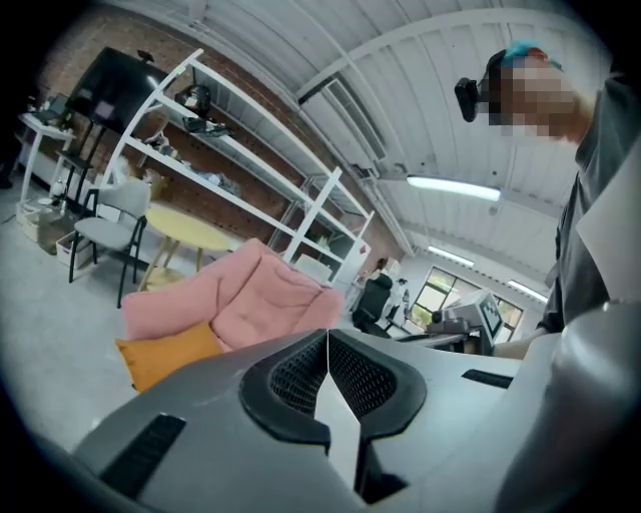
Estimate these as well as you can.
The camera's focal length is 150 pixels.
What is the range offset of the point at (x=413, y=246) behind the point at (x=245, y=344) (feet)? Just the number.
14.6
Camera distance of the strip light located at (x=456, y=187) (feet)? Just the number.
4.6
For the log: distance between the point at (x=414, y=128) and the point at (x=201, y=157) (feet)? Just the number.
8.6
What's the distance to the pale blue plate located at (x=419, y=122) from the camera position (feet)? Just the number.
no pale blue plate in view
